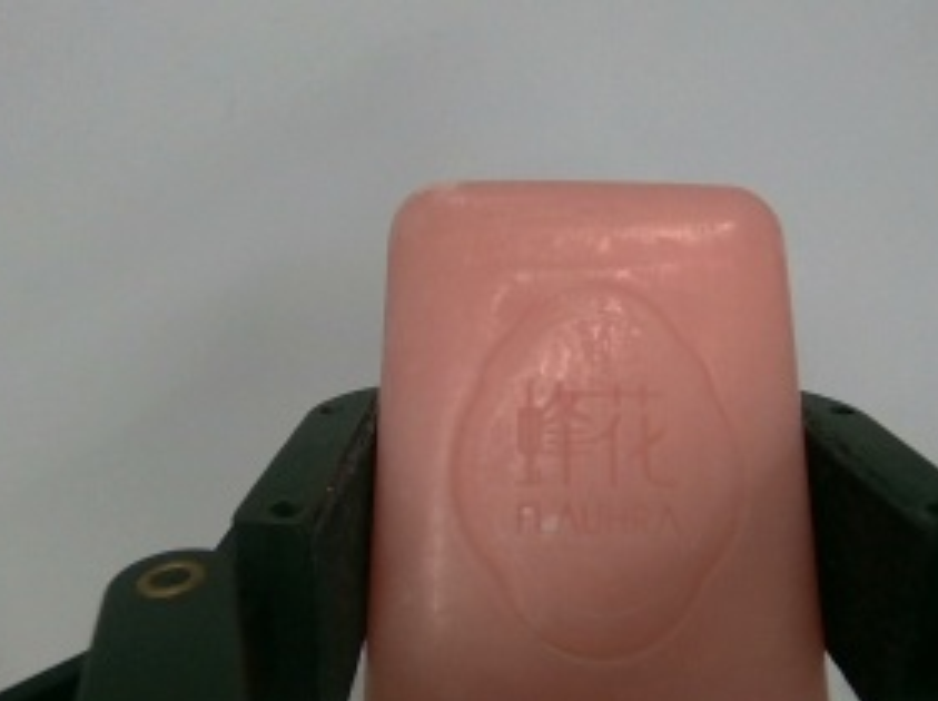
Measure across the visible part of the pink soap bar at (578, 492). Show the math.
Real span ≈ 4.8 cm
Edge pixels: (378, 492), (802, 492)
Span in the image = 802 - 378 = 424 px
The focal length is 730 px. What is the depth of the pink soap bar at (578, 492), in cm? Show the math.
Depth = focal length * real span / span in the image = 730 * 4.8 / 424 = 8.3 cm
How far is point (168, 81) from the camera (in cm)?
20.3
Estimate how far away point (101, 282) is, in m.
0.181
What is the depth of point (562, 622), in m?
0.077
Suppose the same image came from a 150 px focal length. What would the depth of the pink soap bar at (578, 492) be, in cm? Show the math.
Depth = focal length * real span / span in the image = 150 * 4.8 / 424 = 1.7 cm
